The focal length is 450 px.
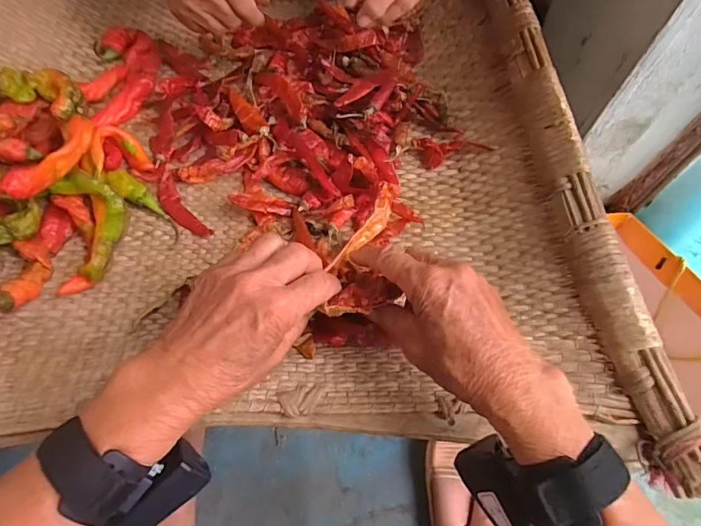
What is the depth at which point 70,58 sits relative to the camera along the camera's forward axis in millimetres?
501

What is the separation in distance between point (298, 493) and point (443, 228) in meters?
0.470

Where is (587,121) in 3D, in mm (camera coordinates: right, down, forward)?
(380, -225, 717)

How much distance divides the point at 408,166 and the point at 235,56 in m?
0.242

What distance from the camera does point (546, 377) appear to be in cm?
26.0

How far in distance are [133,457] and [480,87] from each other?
0.461 meters

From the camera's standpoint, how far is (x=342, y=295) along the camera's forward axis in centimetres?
32.3

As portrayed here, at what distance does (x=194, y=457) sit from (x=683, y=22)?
0.710m

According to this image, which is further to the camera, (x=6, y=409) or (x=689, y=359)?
(x=689, y=359)

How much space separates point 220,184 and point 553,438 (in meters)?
0.363

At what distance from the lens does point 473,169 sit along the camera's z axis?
0.463 metres

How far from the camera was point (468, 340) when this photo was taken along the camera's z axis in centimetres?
26.2

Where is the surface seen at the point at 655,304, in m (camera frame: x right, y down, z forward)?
(0.393, 0.053, 0.575)

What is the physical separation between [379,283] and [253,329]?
0.093 meters

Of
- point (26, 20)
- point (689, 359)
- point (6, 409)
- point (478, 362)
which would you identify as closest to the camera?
point (478, 362)

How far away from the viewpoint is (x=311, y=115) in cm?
48.0

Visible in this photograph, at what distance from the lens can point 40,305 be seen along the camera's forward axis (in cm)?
37.0

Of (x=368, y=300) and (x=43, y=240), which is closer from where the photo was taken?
(x=368, y=300)

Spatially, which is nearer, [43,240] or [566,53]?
[43,240]

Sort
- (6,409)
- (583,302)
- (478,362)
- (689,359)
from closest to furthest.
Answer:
1. (478,362)
2. (6,409)
3. (583,302)
4. (689,359)

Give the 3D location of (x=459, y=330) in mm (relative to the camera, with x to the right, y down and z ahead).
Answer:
(64, 39, 264)

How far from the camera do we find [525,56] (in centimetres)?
44.9

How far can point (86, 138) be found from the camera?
412 mm
